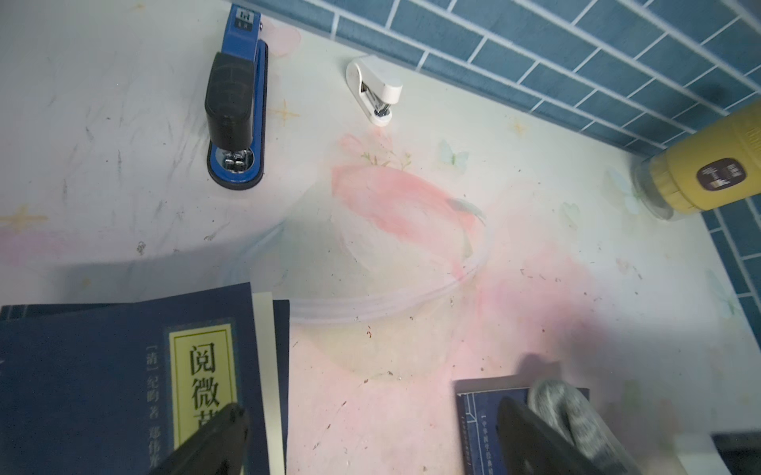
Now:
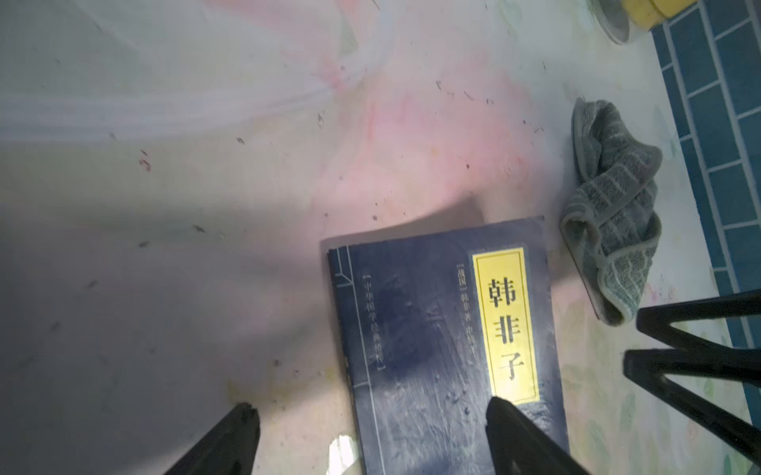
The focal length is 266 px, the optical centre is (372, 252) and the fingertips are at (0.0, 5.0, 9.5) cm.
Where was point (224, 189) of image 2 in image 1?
[402, 348]
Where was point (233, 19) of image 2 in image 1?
[410, 245]
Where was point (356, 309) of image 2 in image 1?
[478, 440]
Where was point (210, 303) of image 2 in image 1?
[393, 421]
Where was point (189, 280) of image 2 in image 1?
[384, 405]
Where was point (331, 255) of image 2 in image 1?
[462, 398]
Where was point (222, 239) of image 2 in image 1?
[400, 380]
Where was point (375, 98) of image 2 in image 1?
[482, 285]
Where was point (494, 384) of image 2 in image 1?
out of view
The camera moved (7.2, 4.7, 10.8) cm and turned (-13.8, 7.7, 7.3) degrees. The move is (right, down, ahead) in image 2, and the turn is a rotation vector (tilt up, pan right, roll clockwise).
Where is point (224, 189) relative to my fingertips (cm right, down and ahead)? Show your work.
Same point in image 1: (402, 348)
Lens distortion: small
Without the rotation = (402, 348) rotated by (13.8, -7.7, -7.3) degrees = (373, 278)
Parallax in x = 373 - 224 = 149 px
Pixels from centre = 373 - 372 = 1 px
Depth = (focal length × move right - pixels from centre × move ahead) / parallax = (266 × 7.2 - 1 × 10.8) / 149 = (1915.2 - 10.8) / 149 = 1904.4 / 149 = 12.8 cm
Right of the camera = (x - centre x) × depth / focal length = (224 - 372) × 12.8 / 266 = -7.1 cm
Down from the camera = (y - centre y) × depth / focal length = (189 - 252) × 12.8 / 266 = -3.0 cm
Offset = (right, down, depth) - fingertips = (-7.1, -3.0, 12.8) - (0.0, 5.0, 9.5) = (-7.1, -8.0, 3.3) cm
If I closed now, would that point be between the fingertips? no
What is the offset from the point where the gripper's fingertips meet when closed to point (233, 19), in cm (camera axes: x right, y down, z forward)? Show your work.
Same point in image 1: (410, 245)
Lens distortion: small, but non-square pixels can throw off triangulation
Estimated depth ≈ 14.2 cm
Right of the camera ≈ -7.4 cm
Down from the camera ≈ -11.7 cm
Offset = (right, down, depth) - fingertips = (-7.4, -11.7, 14.2) - (0.0, 5.0, 9.5) = (-7.4, -16.7, 4.7) cm
If I closed now, would that point be between the fingertips? no
